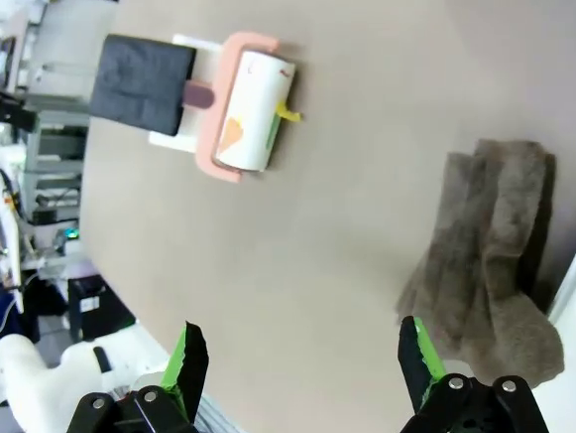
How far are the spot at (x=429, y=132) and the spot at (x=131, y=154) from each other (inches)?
20.4 in
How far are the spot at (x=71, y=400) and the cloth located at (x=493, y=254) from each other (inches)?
26.3 in
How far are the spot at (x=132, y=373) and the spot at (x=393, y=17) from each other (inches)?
28.1 in
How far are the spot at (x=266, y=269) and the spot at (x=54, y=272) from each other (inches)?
81.7 in
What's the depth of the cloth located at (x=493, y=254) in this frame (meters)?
0.214 m
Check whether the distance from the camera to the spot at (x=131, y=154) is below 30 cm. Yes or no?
No
